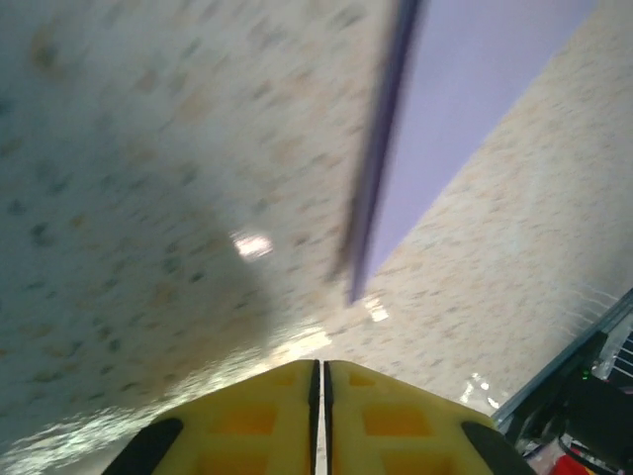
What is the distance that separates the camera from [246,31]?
6.5cm

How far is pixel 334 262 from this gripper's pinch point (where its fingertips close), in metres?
0.029

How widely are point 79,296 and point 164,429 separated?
0.026 m

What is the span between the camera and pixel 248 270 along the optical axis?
85 millimetres

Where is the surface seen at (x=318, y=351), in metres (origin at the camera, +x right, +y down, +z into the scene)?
(0.001, 0.034, 0.113)

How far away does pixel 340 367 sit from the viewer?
0.083 m

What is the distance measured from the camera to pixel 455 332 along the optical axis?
171mm

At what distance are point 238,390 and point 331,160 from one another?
0.052 metres

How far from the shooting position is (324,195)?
9.0 centimetres

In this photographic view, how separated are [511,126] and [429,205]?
45 mm

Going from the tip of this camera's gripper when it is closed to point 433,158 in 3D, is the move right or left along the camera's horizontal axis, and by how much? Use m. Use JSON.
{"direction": "right", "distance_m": 0.033}

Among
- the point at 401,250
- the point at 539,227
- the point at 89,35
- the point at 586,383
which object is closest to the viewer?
the point at 89,35

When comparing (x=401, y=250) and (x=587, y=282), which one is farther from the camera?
(x=587, y=282)

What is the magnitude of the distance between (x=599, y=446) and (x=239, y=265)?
411 mm

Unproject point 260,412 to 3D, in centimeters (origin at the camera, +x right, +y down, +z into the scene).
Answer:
(-1.0, 3.2, 7.1)

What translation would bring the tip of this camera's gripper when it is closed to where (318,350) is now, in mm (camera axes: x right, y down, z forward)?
(-1, -1, 19)

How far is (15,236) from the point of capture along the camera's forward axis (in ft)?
0.182

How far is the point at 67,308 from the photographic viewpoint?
0.064 metres

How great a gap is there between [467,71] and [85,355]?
113 mm

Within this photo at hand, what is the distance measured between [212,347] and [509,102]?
0.386 ft

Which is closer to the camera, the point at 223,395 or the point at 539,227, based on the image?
the point at 223,395

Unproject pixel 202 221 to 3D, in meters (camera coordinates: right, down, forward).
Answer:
(-0.022, -0.003, 0.073)

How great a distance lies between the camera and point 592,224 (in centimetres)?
24.5

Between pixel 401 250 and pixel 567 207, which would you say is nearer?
pixel 401 250

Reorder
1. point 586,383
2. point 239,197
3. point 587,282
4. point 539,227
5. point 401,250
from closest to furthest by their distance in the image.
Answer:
point 239,197 → point 401,250 → point 539,227 → point 587,282 → point 586,383

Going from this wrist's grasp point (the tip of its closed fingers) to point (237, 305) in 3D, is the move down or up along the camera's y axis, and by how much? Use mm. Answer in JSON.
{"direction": "up", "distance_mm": 19}

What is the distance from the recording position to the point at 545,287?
0.766 feet
